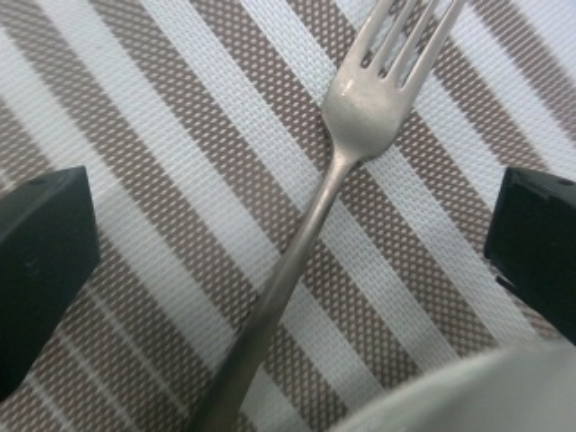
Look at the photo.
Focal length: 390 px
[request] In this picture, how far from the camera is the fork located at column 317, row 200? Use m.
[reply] about 0.107 m
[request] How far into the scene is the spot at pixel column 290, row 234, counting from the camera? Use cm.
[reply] about 10.7 cm
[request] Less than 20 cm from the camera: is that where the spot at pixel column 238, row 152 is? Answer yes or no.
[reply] yes
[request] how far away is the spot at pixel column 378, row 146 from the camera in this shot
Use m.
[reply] about 0.110 m
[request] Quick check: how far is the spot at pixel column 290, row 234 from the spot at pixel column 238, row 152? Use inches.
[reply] about 1.0 in
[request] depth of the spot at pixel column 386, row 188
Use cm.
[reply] about 11.2 cm
